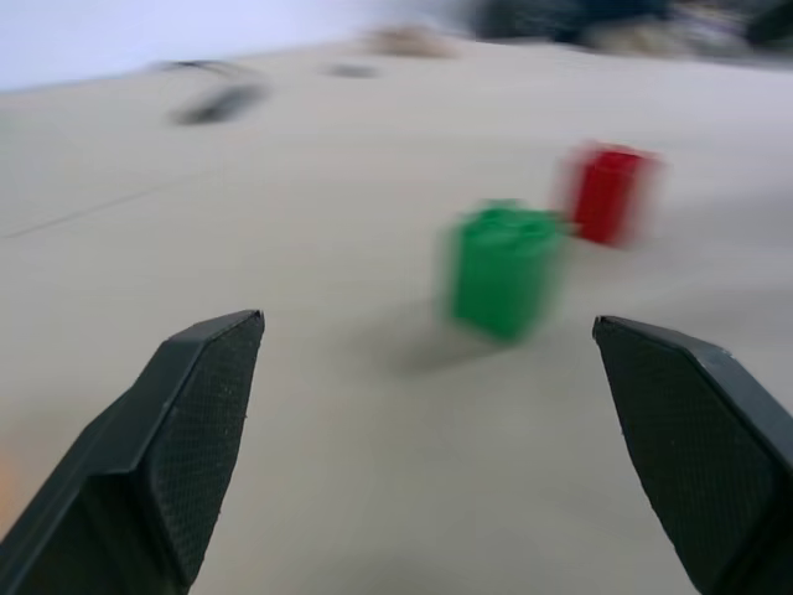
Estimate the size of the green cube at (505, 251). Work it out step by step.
True size ≈ 5.1 cm
Edge pixels: (489, 332), (515, 203)
Apparent size = √((515 − 489)² + (332 − 203)²) = 132 px
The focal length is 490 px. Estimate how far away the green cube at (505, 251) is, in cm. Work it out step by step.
Distance = focal length × true size / apparent size = 490 × 5.1 / 132 = 18.9 cm
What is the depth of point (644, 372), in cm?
8.3
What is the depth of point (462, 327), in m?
0.192
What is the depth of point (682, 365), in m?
0.073
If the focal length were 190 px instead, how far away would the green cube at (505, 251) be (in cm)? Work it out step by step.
Distance = focal length × true size / apparent size = 190 × 5.1 / 132 = 7.3 cm
